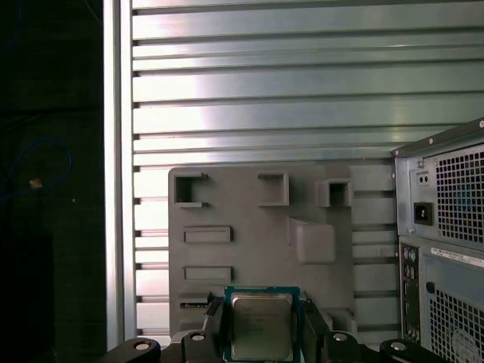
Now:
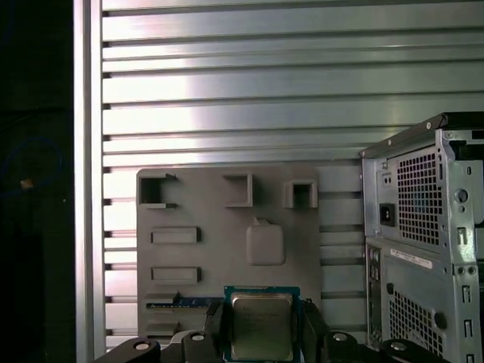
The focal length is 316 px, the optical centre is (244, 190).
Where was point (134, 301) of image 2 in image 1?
[166, 300]
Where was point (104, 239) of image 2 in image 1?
[135, 238]
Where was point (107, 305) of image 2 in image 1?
[138, 304]
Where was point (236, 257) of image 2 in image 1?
[269, 256]
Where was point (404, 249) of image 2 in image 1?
[449, 248]
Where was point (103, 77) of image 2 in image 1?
[133, 76]
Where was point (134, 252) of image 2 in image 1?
[166, 252]
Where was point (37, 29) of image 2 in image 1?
[46, 29]
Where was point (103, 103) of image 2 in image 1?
[133, 102]
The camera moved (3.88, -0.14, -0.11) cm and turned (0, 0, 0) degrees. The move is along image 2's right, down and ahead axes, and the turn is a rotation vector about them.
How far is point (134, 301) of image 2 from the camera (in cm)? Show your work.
Same point in image 1: (166, 300)
Lens distortion: small
Corrected for the turn = (166, 300) rotated by (0, 0, 0) degrees = (166, 300)
Parallax in x = 166 - 134 = 32 px
Pixels from centre = 166 - 244 = -78 px
Depth = (focal length × move right - pixels from centre × move ahead) / parallax = (316 × 3.88 - (-78) × (-0.11)) / 32 = (1226.08 - 8.58) / 32 = 1217.5 / 32 = 38.0 cm
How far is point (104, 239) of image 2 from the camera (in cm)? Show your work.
Same point in image 1: (135, 238)
Lens distortion: small
Corrected for the turn = (135, 238) rotated by (0, 0, 0) degrees = (135, 238)
Parallax in x = 135 - 104 = 31 px
Pixels from centre = 135 - 244 = -109 px
Depth = (focal length × move right - pixels from centre × move ahead) / parallax = (316 × 3.88 - (-109) × (-0.11)) / 31 = (1226.08 - 11.99) / 31 = 1214.09 / 31 = 39.2 cm
